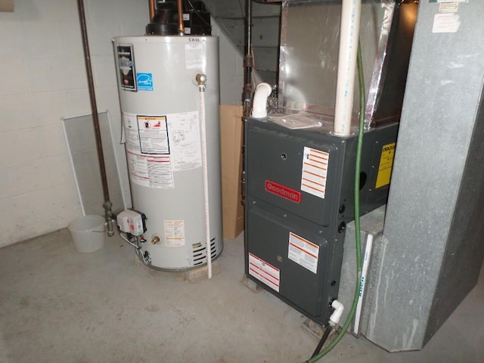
the gas water heater @ 170,147 width (real) (feet): 1.6
the white plastic bucket @ 88,233 width (real) (feet): 0.8
depth of the white plastic bucket @ 88,233 (feet): 9.7
the gas water heater @ 170,147 span (feet): 4.1
Distance (the gas water heater @ 170,147, the white pvc elbow @ 261,100) (feet): 1.8
max dimension of the white pvc elbow @ 261,100 (feet): 0.6
